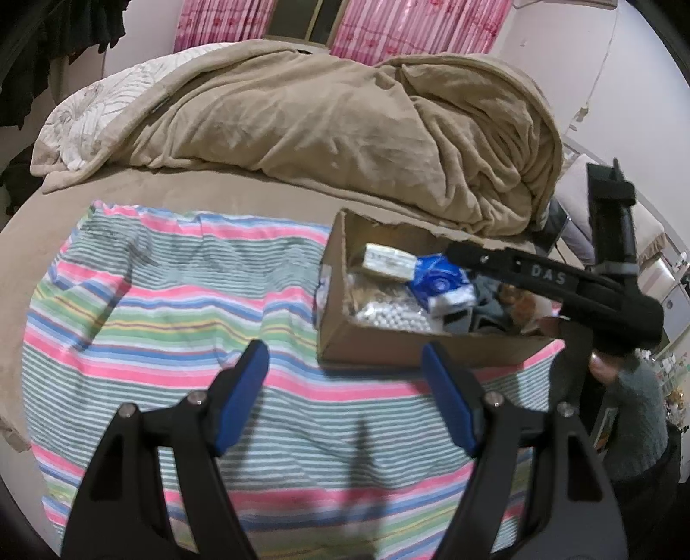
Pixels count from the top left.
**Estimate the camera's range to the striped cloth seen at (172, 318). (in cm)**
About 18.5 cm.

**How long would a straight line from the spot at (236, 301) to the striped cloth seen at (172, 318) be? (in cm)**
About 6.1 cm.

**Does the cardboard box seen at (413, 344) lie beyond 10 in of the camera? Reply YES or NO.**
NO.

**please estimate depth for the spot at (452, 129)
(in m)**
About 0.420 m.

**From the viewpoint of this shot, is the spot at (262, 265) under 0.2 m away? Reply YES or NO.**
NO.

